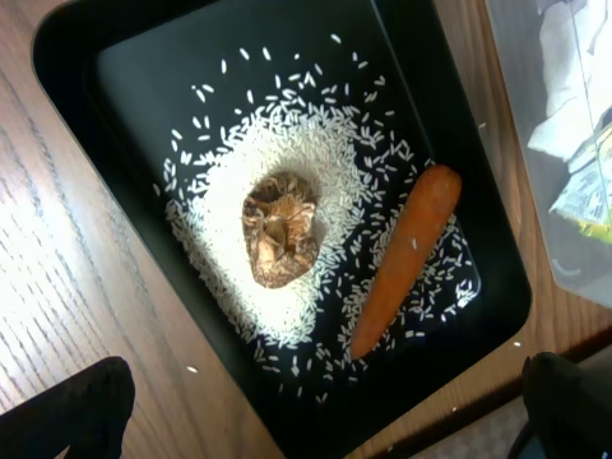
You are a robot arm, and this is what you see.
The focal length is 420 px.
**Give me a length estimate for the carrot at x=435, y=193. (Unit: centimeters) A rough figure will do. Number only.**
13

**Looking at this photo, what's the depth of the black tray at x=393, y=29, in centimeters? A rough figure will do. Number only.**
25

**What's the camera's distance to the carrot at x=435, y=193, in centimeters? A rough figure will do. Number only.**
25

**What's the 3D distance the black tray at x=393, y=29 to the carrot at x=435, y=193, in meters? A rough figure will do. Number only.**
0.10

